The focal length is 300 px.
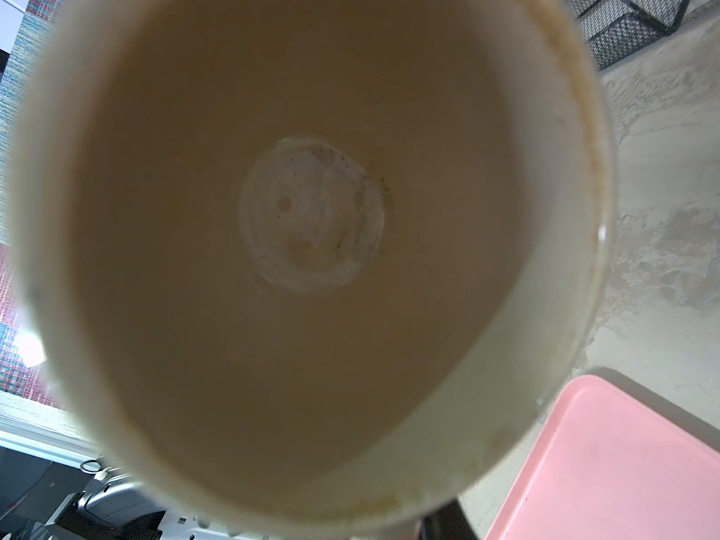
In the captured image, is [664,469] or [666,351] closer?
[664,469]

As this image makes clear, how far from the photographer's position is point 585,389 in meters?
0.28

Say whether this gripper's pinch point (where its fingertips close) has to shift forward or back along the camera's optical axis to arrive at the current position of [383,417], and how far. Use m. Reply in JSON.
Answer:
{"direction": "back", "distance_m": 0.023}

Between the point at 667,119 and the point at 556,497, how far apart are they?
386 mm

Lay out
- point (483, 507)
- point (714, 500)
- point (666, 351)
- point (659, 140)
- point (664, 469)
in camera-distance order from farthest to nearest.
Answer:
point (483, 507), point (659, 140), point (666, 351), point (664, 469), point (714, 500)

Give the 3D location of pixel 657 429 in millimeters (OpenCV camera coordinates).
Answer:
(228, 115, 219)

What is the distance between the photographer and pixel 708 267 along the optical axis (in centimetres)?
22.6

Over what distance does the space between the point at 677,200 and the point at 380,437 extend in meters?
0.37

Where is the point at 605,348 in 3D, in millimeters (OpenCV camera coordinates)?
(241, 72, 284)

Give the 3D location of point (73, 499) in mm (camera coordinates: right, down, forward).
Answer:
(-357, 268, 407)

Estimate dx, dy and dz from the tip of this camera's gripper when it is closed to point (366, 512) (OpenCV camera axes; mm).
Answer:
(-4, -8, -39)

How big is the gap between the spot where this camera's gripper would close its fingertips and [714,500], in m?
0.25

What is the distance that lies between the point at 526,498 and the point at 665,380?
0.17 metres

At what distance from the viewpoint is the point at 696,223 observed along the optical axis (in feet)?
0.80

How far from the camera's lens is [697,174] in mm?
258

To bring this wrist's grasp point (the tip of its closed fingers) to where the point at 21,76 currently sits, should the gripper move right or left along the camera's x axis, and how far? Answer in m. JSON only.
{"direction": "left", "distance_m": 0.056}

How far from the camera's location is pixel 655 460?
0.700 feet

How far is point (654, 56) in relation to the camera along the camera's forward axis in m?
0.36

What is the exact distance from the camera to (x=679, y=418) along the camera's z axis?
0.21 m

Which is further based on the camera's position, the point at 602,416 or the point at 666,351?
the point at 602,416

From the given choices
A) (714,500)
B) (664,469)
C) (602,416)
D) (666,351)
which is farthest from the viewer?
(602,416)

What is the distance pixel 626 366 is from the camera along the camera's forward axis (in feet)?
0.85

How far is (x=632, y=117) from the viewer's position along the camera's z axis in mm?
354

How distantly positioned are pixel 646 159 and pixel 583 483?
1.043ft

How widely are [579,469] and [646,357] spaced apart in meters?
0.11

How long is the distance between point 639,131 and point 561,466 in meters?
0.36

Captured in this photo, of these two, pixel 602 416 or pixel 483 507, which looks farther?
pixel 483 507
